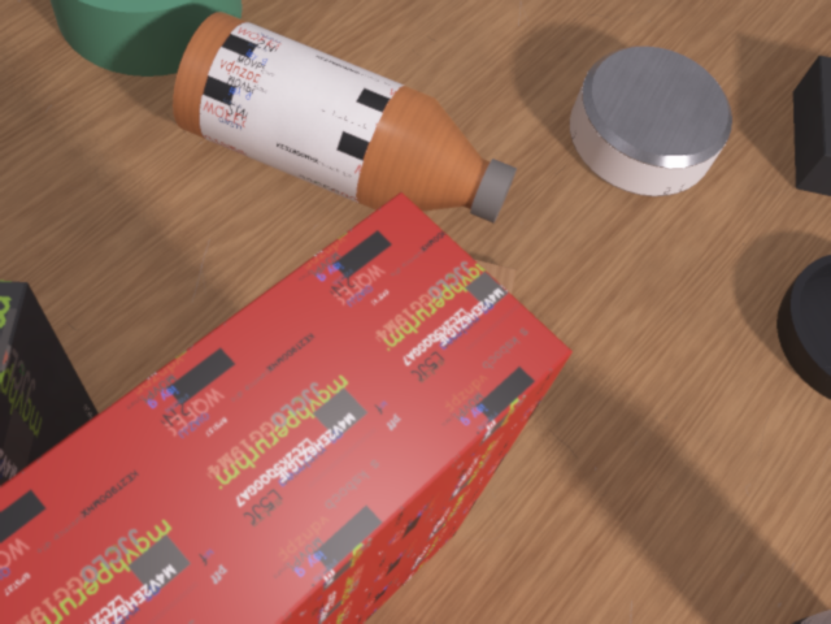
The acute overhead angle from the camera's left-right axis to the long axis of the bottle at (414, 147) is 23 degrees.
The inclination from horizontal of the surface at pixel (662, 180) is 90 degrees.
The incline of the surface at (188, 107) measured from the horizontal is 73 degrees.
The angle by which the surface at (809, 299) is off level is 0 degrees.
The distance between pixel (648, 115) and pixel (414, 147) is 0.142 metres.
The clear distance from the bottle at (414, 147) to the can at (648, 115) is 0.057 metres.
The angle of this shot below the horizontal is 62 degrees.
